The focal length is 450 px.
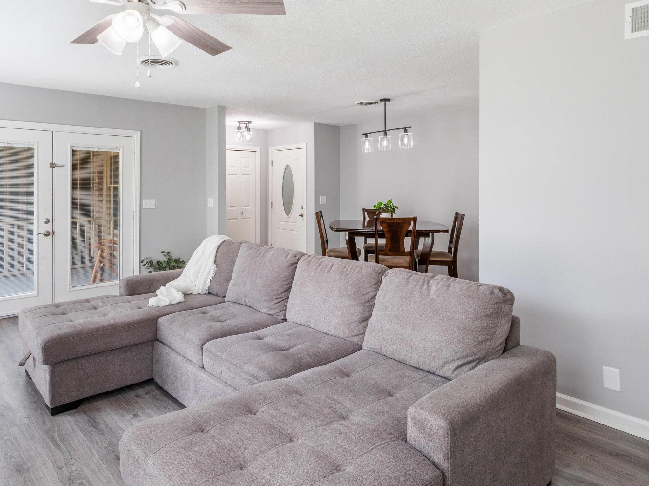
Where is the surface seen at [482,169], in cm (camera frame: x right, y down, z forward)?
(106, -51, 314)

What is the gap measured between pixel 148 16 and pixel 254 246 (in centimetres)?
181

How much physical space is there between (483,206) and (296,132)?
477 cm

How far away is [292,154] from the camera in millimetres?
7497

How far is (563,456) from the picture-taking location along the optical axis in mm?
2389

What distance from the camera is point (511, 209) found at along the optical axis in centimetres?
303

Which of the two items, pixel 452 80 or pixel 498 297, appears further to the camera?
pixel 452 80

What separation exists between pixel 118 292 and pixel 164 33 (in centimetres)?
300

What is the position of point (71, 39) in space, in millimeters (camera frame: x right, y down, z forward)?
(-1806, -1451, 2950)

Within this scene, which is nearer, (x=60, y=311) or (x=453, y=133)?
(x=60, y=311)

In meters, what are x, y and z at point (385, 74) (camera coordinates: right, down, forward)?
(0.56, -1.60, 4.19)

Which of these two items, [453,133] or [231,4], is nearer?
[231,4]

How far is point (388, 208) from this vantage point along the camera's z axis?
5.21 meters

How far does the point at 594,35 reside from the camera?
2.60m

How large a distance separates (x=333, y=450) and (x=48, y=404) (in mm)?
1953

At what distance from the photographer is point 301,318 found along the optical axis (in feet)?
9.06

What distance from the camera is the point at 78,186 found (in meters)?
4.62

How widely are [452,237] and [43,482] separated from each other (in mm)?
4487

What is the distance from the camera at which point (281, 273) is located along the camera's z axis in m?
2.98

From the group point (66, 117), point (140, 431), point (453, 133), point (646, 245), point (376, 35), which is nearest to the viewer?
point (140, 431)

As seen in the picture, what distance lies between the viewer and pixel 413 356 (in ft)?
7.07

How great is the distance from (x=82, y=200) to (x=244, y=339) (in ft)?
10.6

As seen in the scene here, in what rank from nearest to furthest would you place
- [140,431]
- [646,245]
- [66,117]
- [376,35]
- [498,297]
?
[140,431], [498,297], [646,245], [376,35], [66,117]
